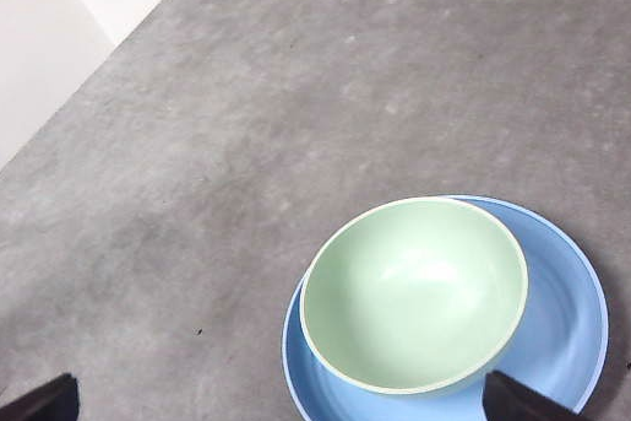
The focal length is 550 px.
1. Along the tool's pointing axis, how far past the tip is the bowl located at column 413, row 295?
approx. 25 cm
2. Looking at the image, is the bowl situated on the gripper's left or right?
right
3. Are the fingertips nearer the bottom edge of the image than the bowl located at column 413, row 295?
yes
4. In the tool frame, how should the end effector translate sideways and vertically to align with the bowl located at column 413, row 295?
right 9 cm, down 9 cm
